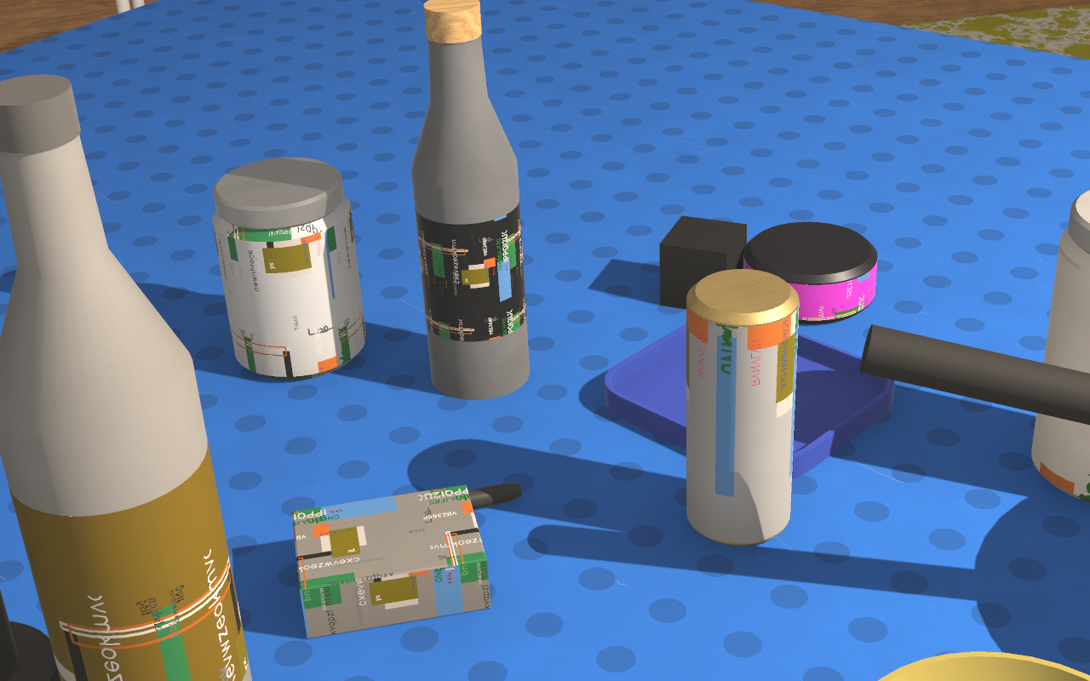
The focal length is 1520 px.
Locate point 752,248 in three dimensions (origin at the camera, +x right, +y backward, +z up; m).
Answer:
(0.134, -0.982, 0.060)

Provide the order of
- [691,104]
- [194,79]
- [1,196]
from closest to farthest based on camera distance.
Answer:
[1,196] < [691,104] < [194,79]

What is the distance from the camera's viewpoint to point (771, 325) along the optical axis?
2.310ft

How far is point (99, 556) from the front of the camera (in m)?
0.57

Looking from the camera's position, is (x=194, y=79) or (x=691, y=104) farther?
(x=194, y=79)

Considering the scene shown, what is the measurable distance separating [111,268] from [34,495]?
3.52 inches

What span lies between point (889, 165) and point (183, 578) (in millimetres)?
745

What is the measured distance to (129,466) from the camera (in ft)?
1.82

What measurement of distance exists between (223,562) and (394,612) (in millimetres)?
131

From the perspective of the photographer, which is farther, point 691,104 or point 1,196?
point 691,104

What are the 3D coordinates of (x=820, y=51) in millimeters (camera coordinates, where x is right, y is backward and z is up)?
(254, -1405, 266)

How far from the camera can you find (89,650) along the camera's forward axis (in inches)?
23.38

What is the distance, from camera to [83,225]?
534 millimetres

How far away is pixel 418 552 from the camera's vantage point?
2.388 ft

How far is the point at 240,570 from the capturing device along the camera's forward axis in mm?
771

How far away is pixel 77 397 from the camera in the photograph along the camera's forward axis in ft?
1.77

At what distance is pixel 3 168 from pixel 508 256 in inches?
15.09

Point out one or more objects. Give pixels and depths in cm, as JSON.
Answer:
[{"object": "jar", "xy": [289, 267], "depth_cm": 88.8}, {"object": "box", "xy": [389, 561], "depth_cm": 72.3}]
